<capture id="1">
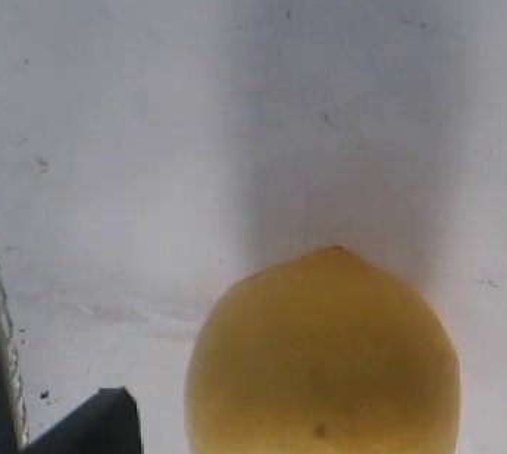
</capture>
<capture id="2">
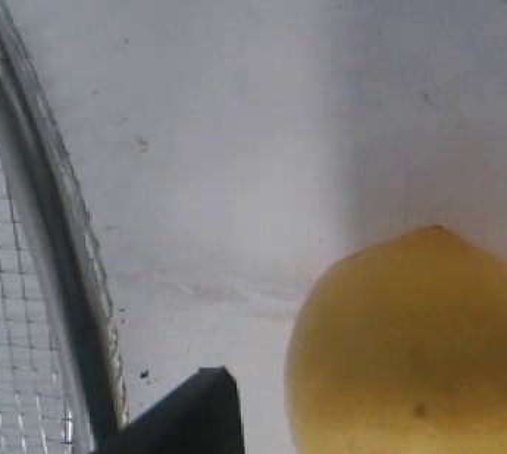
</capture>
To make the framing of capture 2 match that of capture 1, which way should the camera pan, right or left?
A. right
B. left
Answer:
A
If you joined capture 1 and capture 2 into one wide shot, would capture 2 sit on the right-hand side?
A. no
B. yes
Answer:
A
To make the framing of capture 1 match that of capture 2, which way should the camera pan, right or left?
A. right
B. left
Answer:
B
